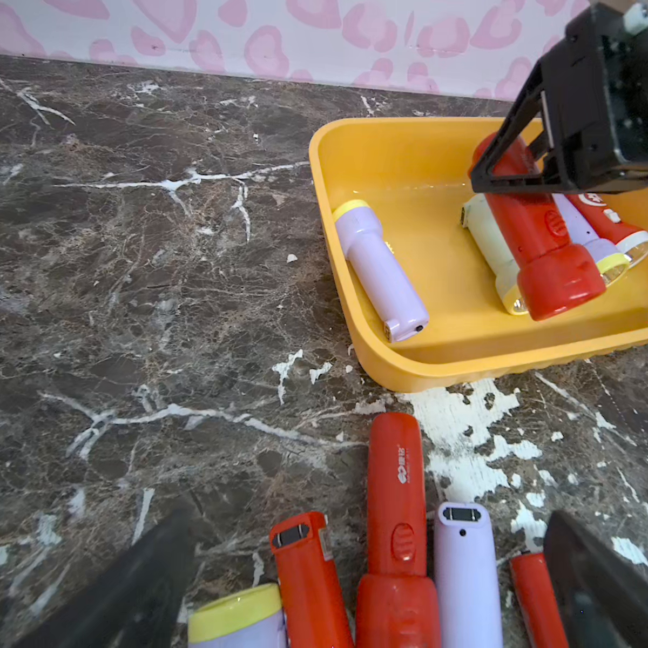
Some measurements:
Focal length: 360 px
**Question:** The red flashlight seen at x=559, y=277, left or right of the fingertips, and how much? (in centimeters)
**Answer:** right: 11.5cm

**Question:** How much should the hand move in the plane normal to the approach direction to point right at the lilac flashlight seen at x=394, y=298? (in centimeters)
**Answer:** right: 2.2cm and down: 2.9cm

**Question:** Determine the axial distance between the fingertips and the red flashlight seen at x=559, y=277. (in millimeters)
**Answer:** 142mm

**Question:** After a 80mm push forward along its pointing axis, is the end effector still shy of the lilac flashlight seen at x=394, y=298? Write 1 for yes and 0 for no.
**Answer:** 1

